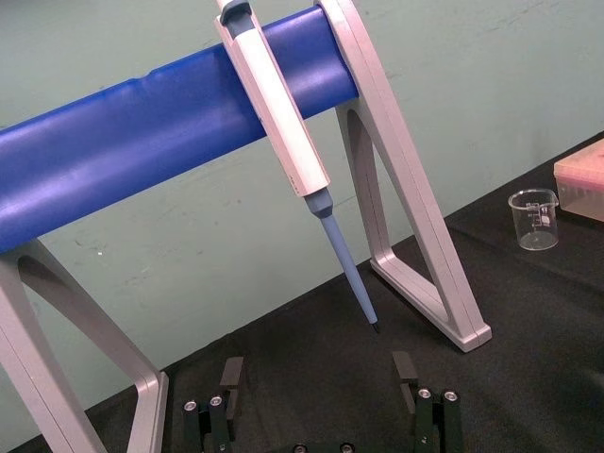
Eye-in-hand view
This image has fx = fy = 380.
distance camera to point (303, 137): 22.1 centimeters
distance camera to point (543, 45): 74.7 centimeters
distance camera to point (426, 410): 12.9 centimeters
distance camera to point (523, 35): 72.8 centimeters
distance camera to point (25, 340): 23.7 centimeters
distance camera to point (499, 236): 36.6 centimeters
